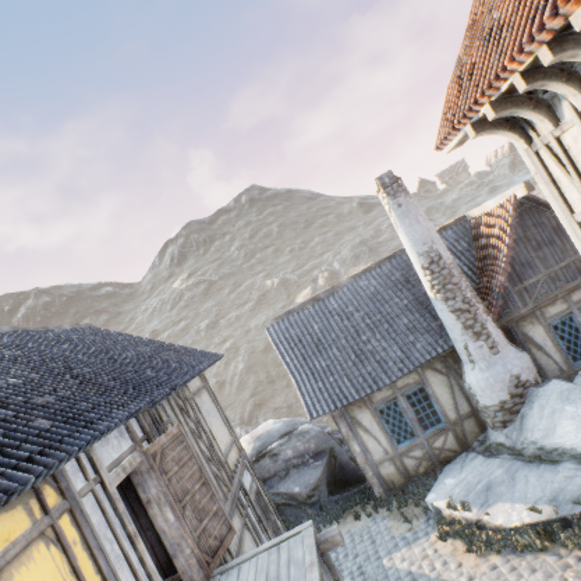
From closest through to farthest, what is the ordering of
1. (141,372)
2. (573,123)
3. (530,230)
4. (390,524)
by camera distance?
1. (573,123)
2. (141,372)
3. (390,524)
4. (530,230)

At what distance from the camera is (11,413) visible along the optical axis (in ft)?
15.4

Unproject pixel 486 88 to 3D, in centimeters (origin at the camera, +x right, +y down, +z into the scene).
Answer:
(183, -190, 440)

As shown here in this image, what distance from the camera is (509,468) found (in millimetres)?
10663

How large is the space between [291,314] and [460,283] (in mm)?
5457

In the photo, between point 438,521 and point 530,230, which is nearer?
point 438,521

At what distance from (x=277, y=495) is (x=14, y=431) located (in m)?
11.3

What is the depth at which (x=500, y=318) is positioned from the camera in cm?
1242

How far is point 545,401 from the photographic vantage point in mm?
10924

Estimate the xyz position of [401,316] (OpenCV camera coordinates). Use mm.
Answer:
(3326, 822, 13855)

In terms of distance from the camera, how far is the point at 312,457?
14715 millimetres

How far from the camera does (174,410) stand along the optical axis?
927cm

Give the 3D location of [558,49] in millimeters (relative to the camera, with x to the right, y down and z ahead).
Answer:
(1983, -1801, 3538)

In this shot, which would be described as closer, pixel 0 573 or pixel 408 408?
pixel 0 573

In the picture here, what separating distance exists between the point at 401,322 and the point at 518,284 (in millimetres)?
3224

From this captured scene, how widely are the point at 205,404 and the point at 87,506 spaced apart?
696 centimetres

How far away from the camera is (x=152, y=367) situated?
9627 mm

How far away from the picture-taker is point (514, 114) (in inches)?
184

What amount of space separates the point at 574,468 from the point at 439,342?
4.37m

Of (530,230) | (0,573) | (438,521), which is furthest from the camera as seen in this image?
(530,230)

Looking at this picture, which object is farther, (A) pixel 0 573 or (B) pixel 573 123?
(B) pixel 573 123

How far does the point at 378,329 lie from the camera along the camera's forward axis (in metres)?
13.8

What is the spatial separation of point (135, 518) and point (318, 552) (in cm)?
328
